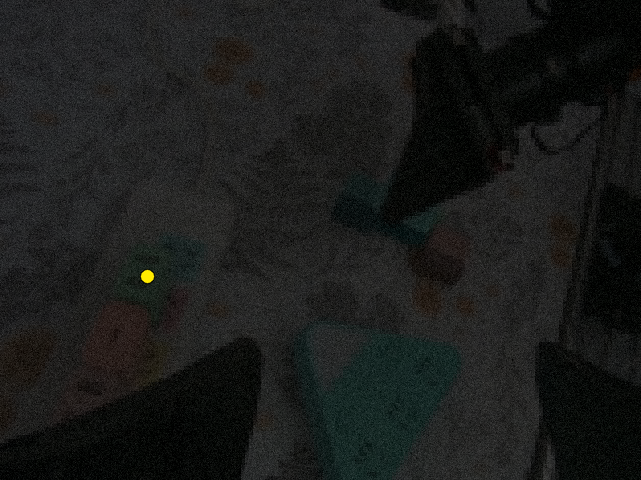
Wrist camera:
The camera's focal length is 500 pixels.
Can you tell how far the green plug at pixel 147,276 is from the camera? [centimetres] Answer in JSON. {"answer_cm": 31.5}
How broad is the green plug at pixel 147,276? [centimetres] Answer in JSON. {"answer_cm": 3.7}
